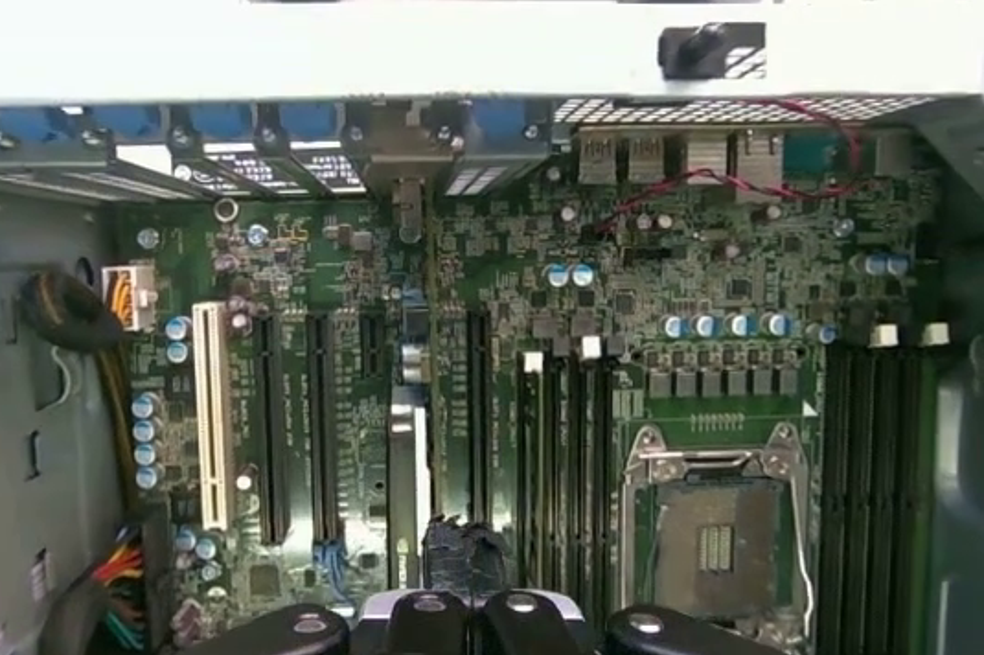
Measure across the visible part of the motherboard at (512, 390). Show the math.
Real span ~ 27.5 cm
Edge pixels: (134, 384), (829, 396)
Span in the image = sqrt((829 - 134)**2 + (396 - 384)**2) = 695 px
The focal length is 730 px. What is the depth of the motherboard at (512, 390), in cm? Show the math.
Distance from the camera = focal length * real span / span in the image = 730 * 27.5 / 695 = 28.9 cm
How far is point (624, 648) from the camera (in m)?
0.096
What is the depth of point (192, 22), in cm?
12.5
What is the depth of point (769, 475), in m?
0.290
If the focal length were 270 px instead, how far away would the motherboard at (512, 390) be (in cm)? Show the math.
Distance from the camera = focal length * real span / span in the image = 270 * 27.5 / 695 = 10.7 cm
